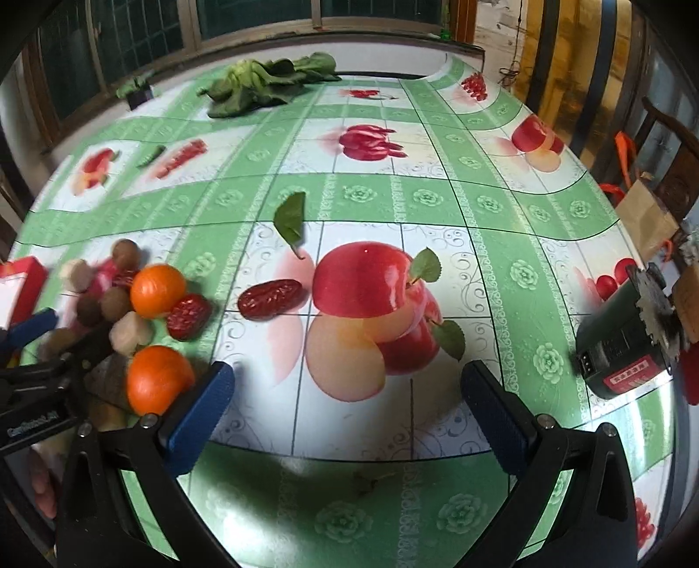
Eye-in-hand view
### Could you work out the distance between the surface at (271, 415) and the surface at (277, 345), in centimetres?
3.3 centimeters

### How far away does the surface at (271, 415) sit from the point where this was shot, in centimetres?
10.3 centimeters

### What's the camera depth reading for the surface at (541, 213), in centimetres?
17.7 centimeters

### What's the camera's distance to the surface at (246, 223), in centimetres?
16.8 centimeters

### does the surface at (476, 142) sit closer to the lens than the surface at (393, 410) does
(yes/no)
no

